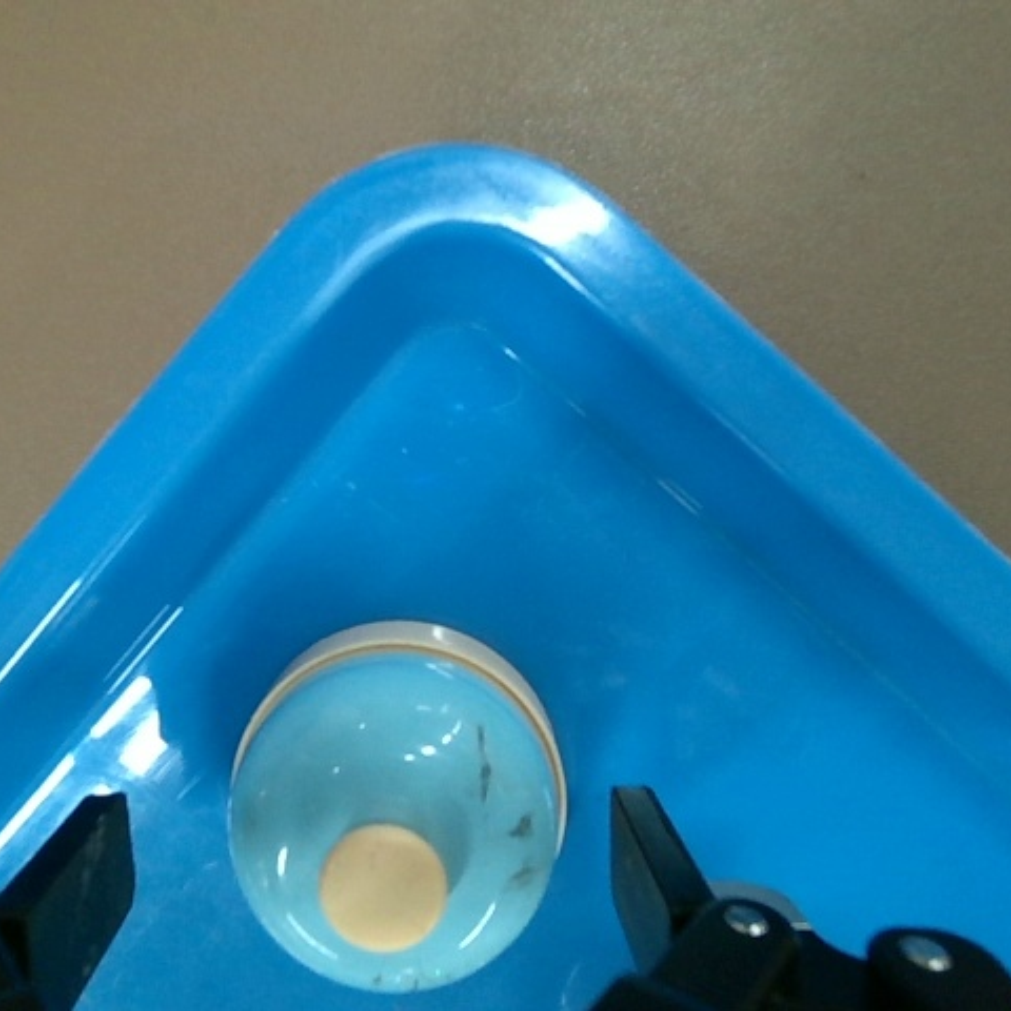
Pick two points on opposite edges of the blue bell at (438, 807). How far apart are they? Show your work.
True size: about 6.1 cm
Opposite edges: (228, 807), (565, 807)
Apparent size = 565 - 228 = 337 px
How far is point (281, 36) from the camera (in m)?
0.160
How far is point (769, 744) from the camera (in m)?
0.166
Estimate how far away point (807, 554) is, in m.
0.146
